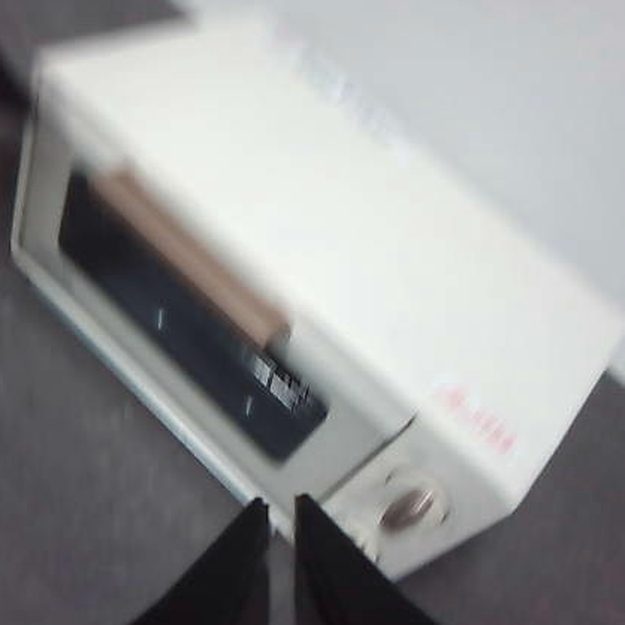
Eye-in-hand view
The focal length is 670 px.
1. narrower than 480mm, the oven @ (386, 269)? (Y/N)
Y
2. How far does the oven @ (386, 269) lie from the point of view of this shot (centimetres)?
I'd estimate 38.9cm.
